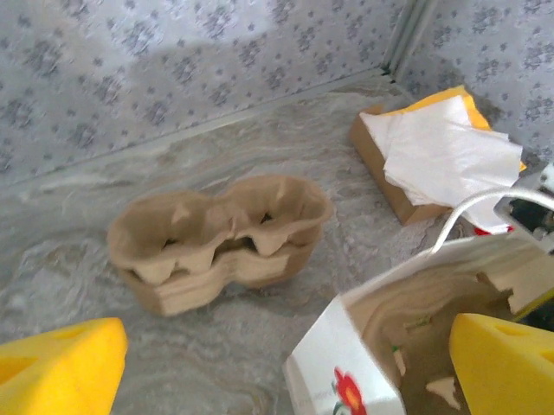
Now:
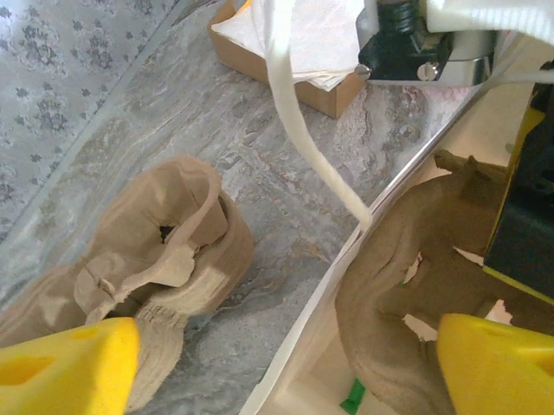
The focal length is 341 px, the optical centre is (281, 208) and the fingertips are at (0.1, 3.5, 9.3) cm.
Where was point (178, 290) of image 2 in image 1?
[259, 256]
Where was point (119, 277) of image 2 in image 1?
[243, 225]
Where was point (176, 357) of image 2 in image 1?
[209, 299]
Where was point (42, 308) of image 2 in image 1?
[175, 209]
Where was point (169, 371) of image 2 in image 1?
[198, 305]
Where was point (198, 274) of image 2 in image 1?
[277, 255]
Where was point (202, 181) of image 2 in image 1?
[317, 205]
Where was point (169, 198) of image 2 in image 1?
[283, 199]
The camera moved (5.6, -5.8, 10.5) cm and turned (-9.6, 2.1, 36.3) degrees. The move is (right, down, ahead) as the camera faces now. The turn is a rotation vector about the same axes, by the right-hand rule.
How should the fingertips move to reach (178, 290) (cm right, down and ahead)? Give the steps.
In image 1: (259, 256)
Lens distortion: small
Corrected for the turn = (259, 256) rotated by (9.6, -2.1, -36.3) degrees = (263, 210)
Disparity in x = 263 − 178 = 85 px
Pixels from centre = 263 − 281 = -18 px
Depth = (focal length × move right − pixels from centre × move ahead) / disparity = (341 × 5.6 − (-18) × 10.5) / 85 = (1909.6 − (-189)) / 85 = 2098.6 / 85 = 24.7 cm
Right of the camera = (x − centre x) × depth / focal length = (178 − 281) × 24.7 / 341 = -7.5 cm
Down from the camera = (y − centre y) × depth / focal length = (290 − 208) × 24.7 / 341 = 5.9 cm
From the fingertips = (right, down, depth) − fingertips = (-7.5, 5.9, 24.7) − (0.1, 3.5, 9.3) = (-7.6, 2.4, 15.4) cm
Is that point where the fingertips would close? no
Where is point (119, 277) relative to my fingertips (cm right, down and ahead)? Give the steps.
In image 1: (243, 225)
Lens distortion: small
Corrected for the turn = (243, 225) rotated by (9.6, -2.1, -36.3) degrees = (231, 195)
Disparity in x = 231 − 119 = 112 px
Pixels from centre = 231 − 281 = -50 px
Depth = (focal length × move right − pixels from centre × move ahead) / disparity = (341 × 5.6 − (-50) × 10.5) / 112 = (1909.6 − (-525)) / 112 = 2434.6 / 112 = 21.7 cm
Right of the camera ≈ -10.5 cm
Down from the camera ≈ 4.5 cm
From the fingertips = (right, down, depth) − fingertips = (-10.5, 4.5, 21.7) − (0.1, 3.5, 9.3) = (-10.6, 1.0, 12.4) cm
Is that point where the fingertips would close? no
